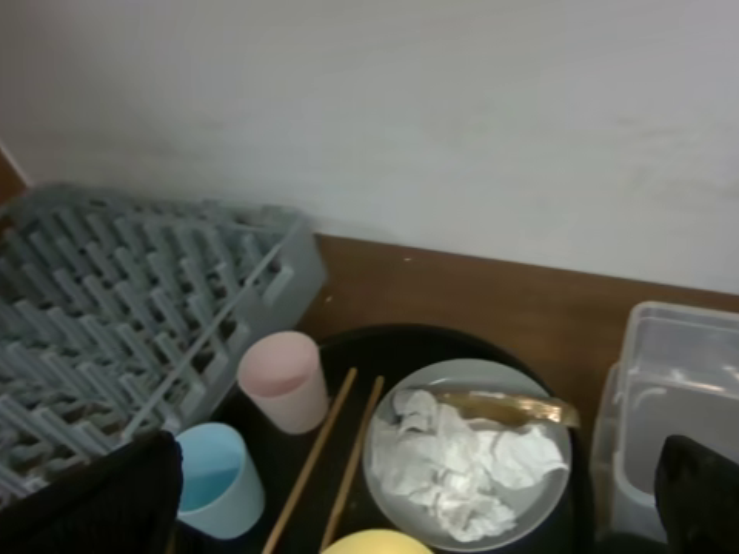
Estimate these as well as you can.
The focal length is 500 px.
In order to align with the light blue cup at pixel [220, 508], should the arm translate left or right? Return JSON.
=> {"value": "left"}
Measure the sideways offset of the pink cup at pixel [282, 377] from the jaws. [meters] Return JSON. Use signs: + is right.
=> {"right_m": -0.133}
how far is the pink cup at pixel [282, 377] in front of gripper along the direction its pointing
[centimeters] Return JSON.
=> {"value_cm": 33.0}
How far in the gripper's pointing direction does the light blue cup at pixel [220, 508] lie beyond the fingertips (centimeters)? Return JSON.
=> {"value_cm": 20.1}
